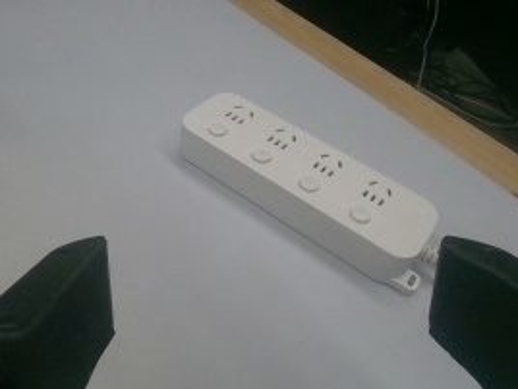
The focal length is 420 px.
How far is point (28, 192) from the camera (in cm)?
30.1
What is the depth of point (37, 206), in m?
0.29
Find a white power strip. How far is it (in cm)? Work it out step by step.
Location: (343, 204)
Opposite edges: (189, 112), (423, 253)
Apparent size = √((423 − 189)² + (253 − 112)²) = 273 px
Real size ≈ 19.8 cm
Depth = focal length × real size / apparent size = 420 × 19.8 / 273 = 30.5 cm
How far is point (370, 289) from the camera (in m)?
0.28
